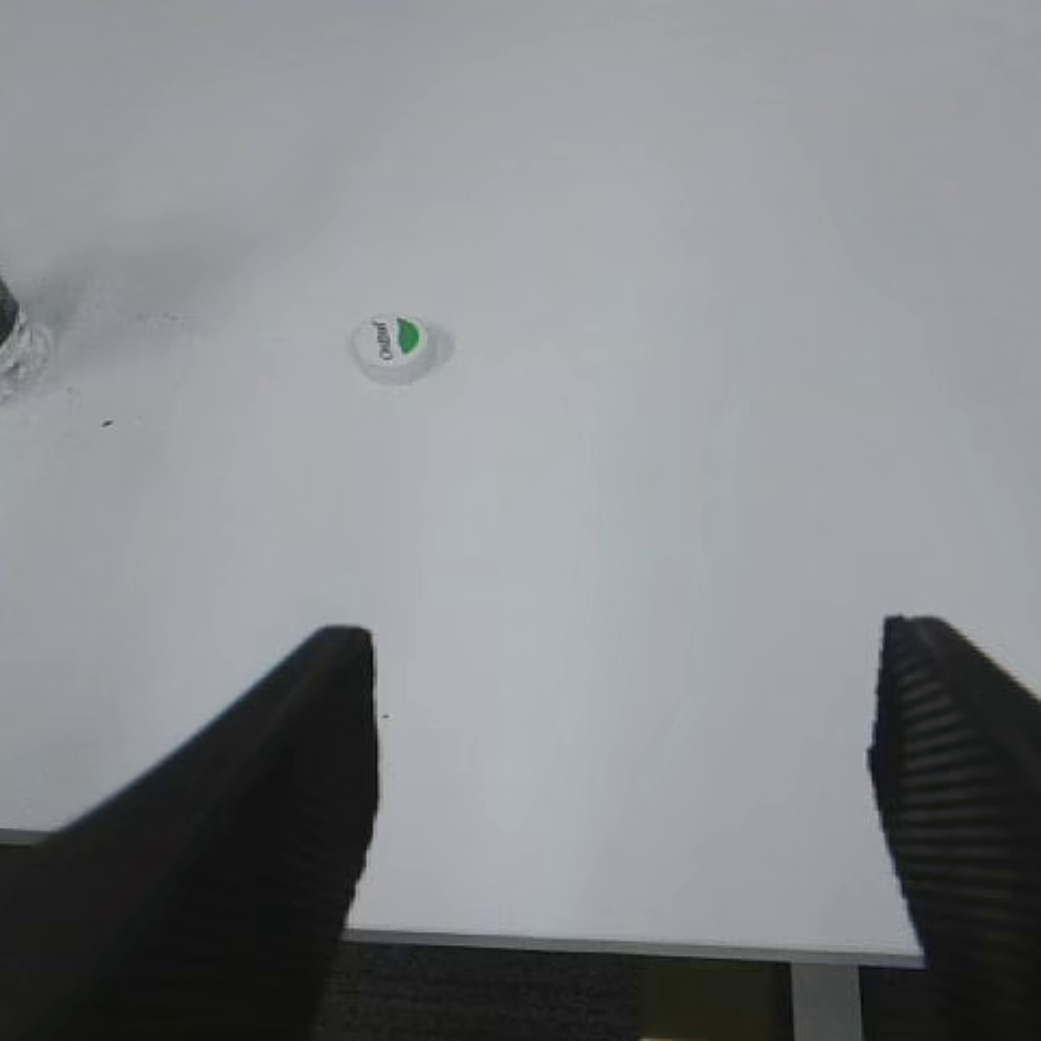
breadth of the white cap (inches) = 1.3
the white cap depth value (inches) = 17.5
